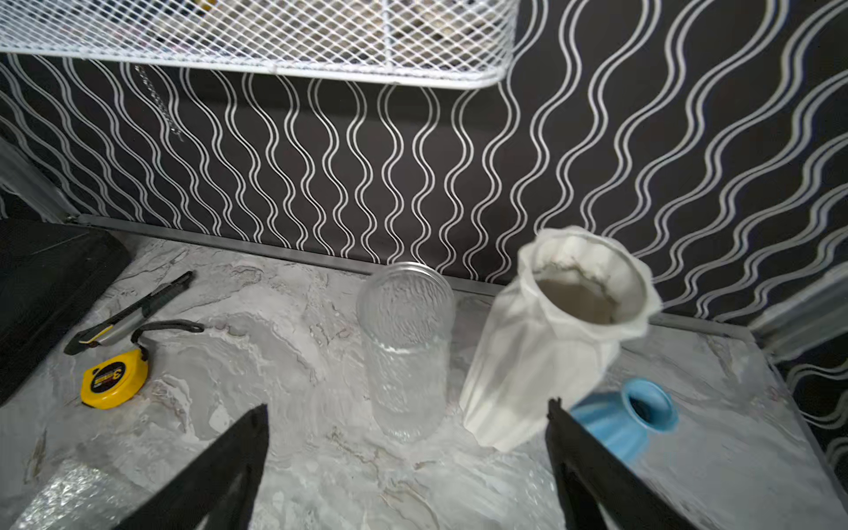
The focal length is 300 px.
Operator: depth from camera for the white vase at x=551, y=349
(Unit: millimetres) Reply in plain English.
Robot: Close to 167 mm.
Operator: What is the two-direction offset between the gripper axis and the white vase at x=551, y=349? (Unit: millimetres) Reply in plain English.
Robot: Go 77 mm right and 29 mm down.
